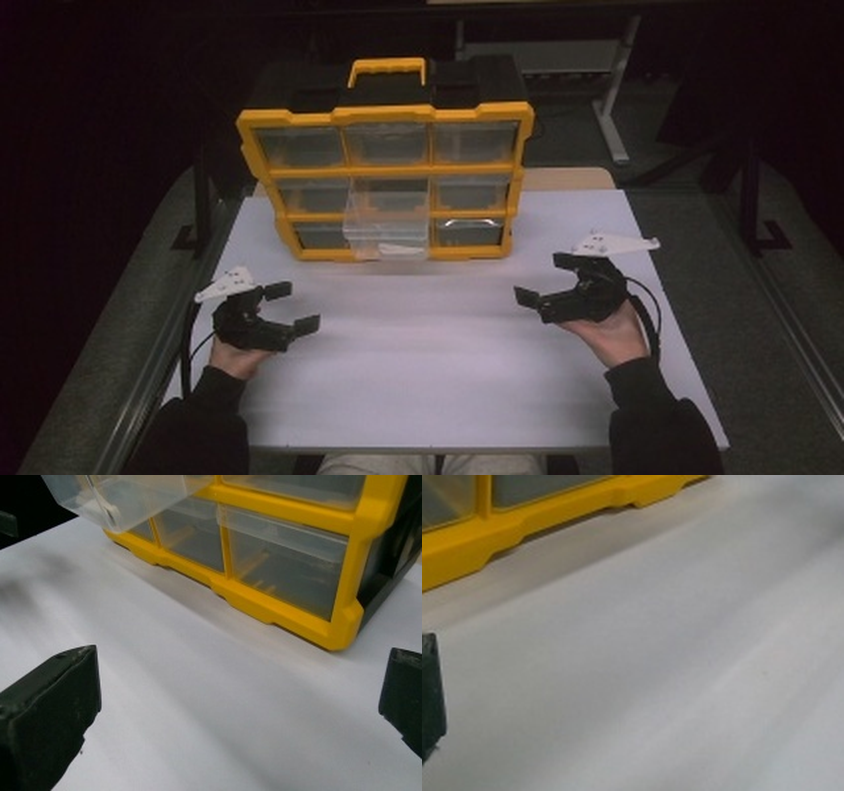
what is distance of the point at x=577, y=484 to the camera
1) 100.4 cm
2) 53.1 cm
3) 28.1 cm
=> 3
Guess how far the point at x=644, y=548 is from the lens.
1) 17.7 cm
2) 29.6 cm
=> 2
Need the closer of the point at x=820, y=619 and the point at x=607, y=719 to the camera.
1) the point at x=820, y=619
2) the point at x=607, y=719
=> 2
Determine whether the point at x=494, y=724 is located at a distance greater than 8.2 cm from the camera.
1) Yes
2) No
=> 1
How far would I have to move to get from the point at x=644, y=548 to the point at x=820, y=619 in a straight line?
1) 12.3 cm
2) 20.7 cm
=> 1
